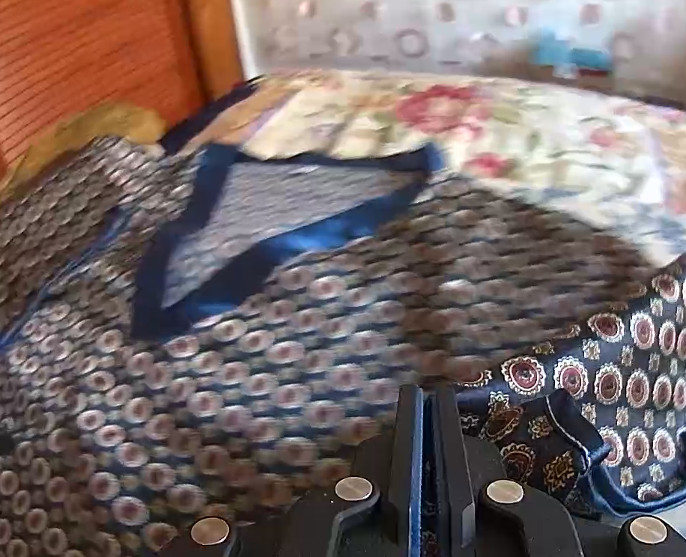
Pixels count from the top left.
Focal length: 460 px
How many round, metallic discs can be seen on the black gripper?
There are four round metallic discs on the gripper.
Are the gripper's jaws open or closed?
Closed, or nearly so
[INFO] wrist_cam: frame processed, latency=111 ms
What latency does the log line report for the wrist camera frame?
The reported latency is 111 ms.
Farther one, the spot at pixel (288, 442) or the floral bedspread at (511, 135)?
the floral bedspread at (511, 135)
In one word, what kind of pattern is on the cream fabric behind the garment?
Floral
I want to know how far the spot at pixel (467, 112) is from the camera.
42.0 inches
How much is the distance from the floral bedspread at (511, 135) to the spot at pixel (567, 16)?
42.4 inches
